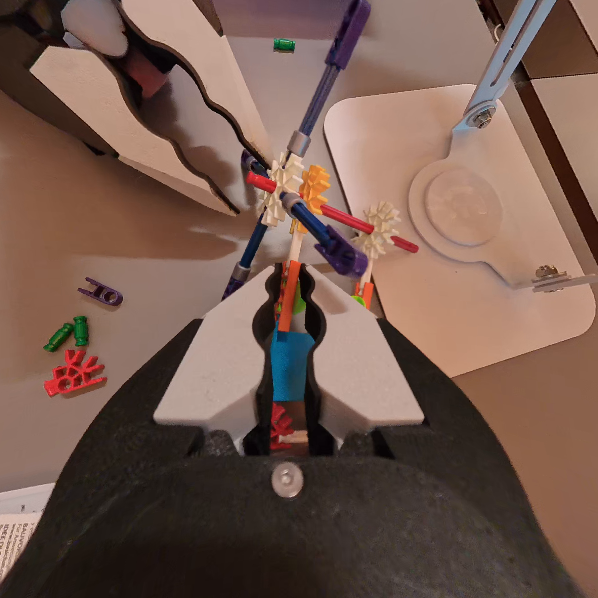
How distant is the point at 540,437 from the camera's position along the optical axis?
19.1 cm

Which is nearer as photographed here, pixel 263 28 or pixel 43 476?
pixel 43 476

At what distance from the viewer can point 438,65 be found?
244 millimetres

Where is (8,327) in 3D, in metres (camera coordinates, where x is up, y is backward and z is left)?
(-0.017, -0.155, 0.172)

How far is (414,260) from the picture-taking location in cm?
20.0

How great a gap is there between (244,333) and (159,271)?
11.8cm

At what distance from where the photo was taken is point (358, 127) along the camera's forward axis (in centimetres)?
21.5

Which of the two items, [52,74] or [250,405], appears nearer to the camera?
[250,405]

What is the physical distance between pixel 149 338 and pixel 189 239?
0.070 metres

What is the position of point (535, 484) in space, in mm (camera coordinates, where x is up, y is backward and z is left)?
(-121, -185, -154)

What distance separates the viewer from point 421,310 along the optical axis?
19.3 centimetres

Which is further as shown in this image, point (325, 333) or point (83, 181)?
point (83, 181)

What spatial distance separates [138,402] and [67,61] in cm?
14.5

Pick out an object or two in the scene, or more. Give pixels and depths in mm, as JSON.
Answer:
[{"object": "toy windmill", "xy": [293, 197], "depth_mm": 118}]

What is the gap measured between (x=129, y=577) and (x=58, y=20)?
0.620 ft

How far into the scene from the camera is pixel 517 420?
191 millimetres

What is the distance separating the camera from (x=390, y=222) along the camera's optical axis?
0.163 metres

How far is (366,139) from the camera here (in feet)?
0.701
